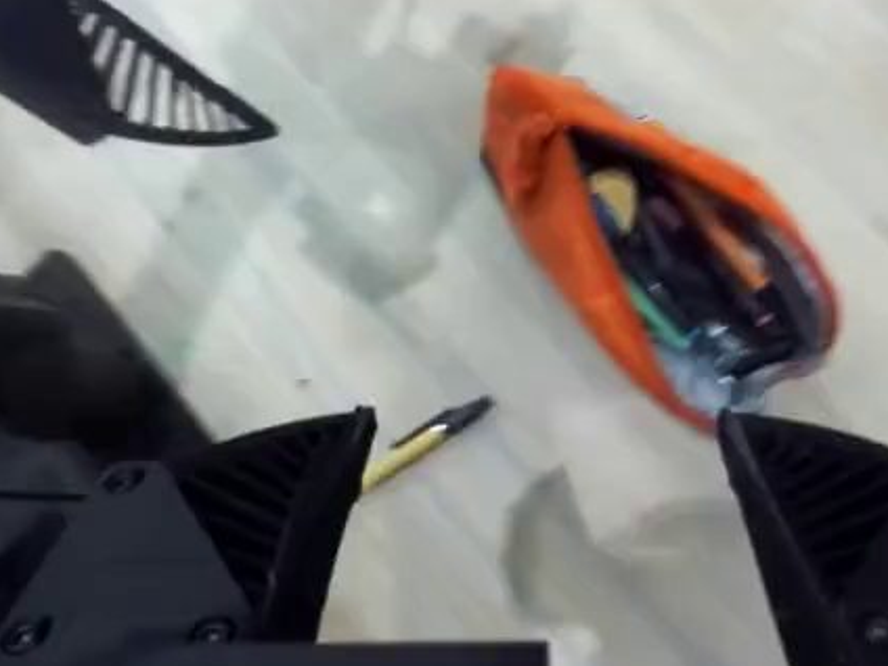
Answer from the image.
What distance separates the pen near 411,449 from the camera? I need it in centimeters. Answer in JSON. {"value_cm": 45.1}
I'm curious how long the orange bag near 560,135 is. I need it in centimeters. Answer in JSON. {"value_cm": 19.9}
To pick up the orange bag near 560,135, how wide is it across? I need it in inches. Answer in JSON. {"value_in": 4.0}
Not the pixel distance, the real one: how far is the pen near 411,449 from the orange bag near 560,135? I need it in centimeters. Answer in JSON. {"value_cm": 20.0}
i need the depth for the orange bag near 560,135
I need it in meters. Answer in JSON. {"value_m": 0.369}
